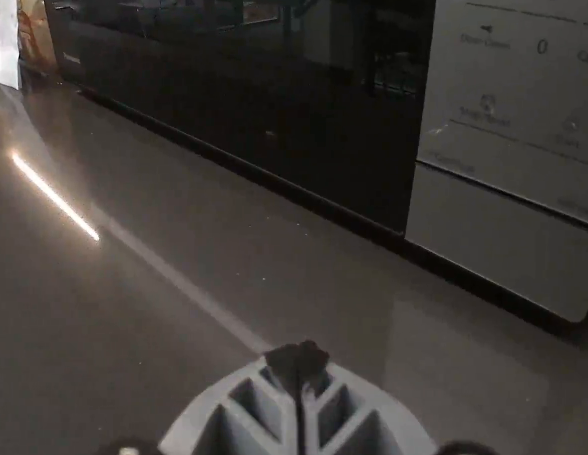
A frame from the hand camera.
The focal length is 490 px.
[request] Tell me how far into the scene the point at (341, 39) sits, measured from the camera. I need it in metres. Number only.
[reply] 0.211
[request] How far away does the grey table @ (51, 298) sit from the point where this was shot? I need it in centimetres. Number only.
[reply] 21.6
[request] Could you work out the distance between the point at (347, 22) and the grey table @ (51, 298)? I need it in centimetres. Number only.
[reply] 18.0
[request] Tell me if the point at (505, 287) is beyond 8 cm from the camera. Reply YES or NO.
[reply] YES.
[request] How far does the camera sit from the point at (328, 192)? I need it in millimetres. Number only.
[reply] 257
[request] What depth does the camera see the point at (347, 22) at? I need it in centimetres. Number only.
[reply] 20.5
